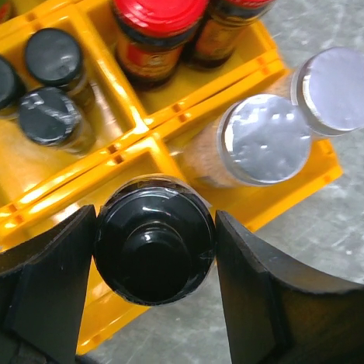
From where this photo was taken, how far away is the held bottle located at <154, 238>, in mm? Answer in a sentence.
The camera is separated from the held bottle located at <154, 238> by 117 millimeters.
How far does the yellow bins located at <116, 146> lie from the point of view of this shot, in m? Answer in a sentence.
Along the camera's viewing axis, the yellow bins located at <116, 146> is 0.242 meters out.
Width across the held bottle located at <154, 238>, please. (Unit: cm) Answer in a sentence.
The true width of the held bottle located at <154, 238> is 5.2 centimeters.
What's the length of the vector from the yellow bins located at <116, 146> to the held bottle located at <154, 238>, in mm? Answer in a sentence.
The yellow bins located at <116, 146> and the held bottle located at <154, 238> sit about 139 millimeters from each other.
